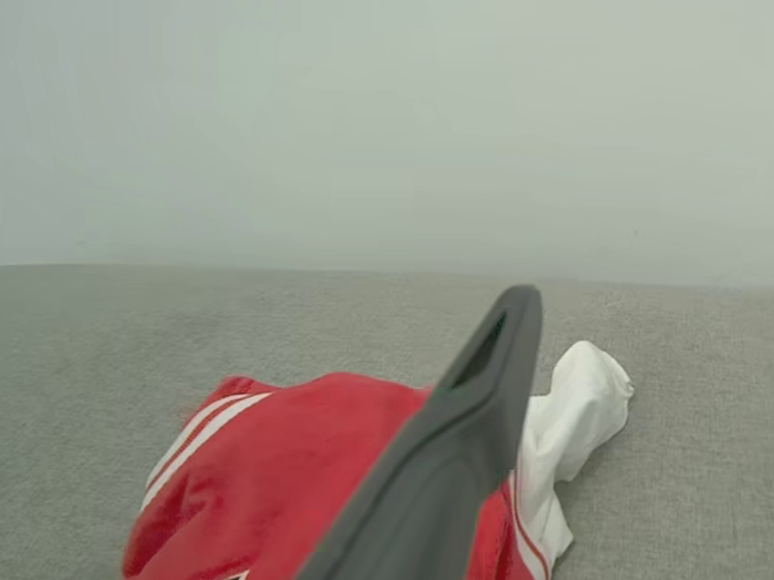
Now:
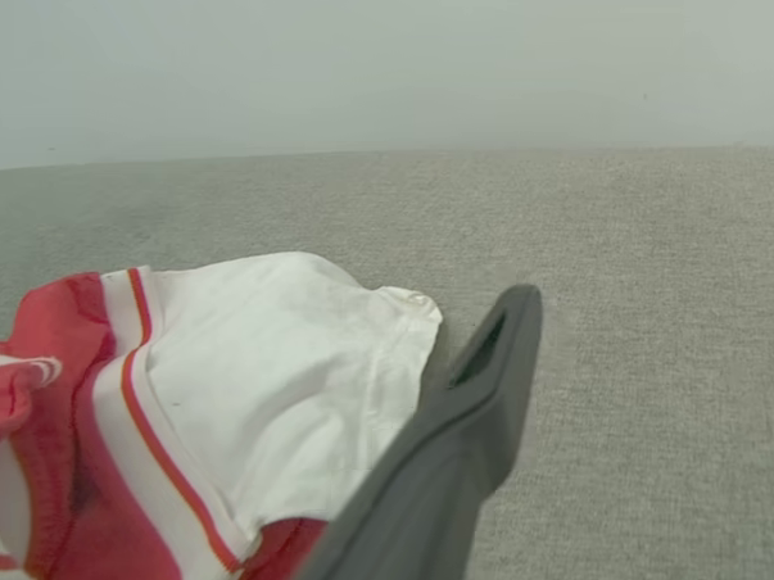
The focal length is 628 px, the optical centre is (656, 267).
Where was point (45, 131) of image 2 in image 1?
[85, 227]
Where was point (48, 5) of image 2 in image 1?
[114, 121]
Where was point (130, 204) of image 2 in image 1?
[186, 311]
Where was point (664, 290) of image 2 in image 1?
[653, 416]
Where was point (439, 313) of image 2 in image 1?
hidden
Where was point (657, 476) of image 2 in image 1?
[644, 572]
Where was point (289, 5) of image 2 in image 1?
[335, 140]
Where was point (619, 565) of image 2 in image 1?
out of view
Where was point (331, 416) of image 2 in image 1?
hidden
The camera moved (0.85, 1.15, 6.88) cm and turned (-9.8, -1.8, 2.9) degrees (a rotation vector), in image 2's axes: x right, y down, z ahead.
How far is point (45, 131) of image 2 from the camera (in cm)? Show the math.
Same point in image 1: (85, 227)
Lens distortion: too large to triangulate
Depth ≈ 65.8 cm
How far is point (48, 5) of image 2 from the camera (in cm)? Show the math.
Same point in image 1: (114, 121)
Lens distortion: too large to triangulate
Depth ≈ 57.0 cm
